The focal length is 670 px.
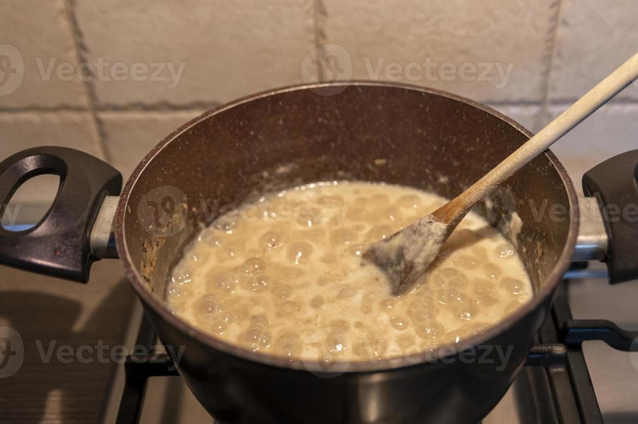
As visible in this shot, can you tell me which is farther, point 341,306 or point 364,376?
point 341,306

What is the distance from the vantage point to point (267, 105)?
2.68 feet

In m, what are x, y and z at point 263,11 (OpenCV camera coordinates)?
(-0.07, -0.25, 0.84)

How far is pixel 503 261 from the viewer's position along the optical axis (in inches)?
32.4

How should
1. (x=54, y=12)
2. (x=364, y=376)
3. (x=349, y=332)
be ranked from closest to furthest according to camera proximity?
(x=364, y=376) < (x=349, y=332) < (x=54, y=12)

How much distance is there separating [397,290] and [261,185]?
26 centimetres

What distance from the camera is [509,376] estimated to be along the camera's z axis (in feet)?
1.92

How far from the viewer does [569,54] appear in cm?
85

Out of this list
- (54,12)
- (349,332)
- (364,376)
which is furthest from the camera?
(54,12)

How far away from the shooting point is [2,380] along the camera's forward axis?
82cm

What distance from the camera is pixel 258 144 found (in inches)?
33.9

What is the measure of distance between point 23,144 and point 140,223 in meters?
0.36

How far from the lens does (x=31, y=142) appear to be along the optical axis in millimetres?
967

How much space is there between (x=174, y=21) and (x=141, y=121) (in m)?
0.15

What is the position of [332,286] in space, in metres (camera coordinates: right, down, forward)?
(0.02, 0.09, 0.79)

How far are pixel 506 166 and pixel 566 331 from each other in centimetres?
21

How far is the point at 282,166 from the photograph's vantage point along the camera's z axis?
904 mm

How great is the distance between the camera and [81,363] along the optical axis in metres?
0.83

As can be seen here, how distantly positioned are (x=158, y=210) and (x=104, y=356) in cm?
21

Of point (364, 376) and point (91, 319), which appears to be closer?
point (364, 376)

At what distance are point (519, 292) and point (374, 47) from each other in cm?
36

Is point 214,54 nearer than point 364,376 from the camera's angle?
No

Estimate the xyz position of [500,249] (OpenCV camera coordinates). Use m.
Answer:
(0.23, 0.05, 0.84)
